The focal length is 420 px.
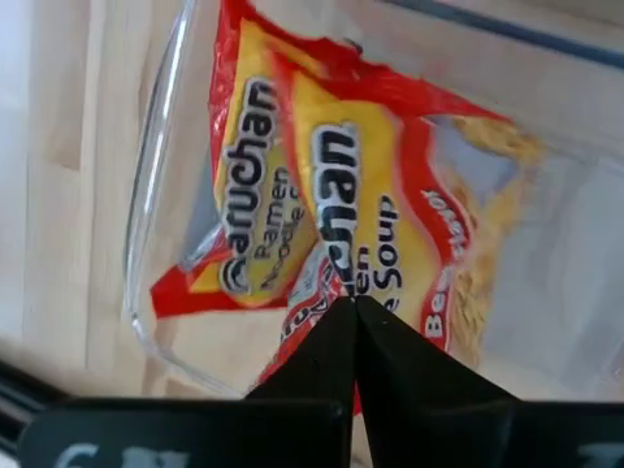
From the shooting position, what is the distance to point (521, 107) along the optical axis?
0.667 ft

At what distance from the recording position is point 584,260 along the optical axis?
20.9cm

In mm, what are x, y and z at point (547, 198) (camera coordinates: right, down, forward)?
(117, -18, 208)

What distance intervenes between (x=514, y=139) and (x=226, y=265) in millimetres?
151

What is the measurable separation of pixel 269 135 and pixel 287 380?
10.5cm

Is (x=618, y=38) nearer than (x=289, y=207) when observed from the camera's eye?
No

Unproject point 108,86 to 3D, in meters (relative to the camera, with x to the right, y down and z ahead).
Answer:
(-0.131, -0.095, 0.271)

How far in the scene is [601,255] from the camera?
0.206 metres

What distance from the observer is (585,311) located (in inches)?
8.41

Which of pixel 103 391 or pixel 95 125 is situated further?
pixel 103 391

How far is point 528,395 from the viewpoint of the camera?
23.2 centimetres

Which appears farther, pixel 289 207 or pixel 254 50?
pixel 289 207

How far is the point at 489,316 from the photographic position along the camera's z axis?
0.229 metres

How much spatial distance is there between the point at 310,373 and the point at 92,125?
278mm

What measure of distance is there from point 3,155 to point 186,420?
0.360m

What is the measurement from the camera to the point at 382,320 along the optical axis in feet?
0.289

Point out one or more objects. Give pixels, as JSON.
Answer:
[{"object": "red beef ramen packet", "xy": [319, 252]}]

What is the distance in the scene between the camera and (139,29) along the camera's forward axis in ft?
0.839
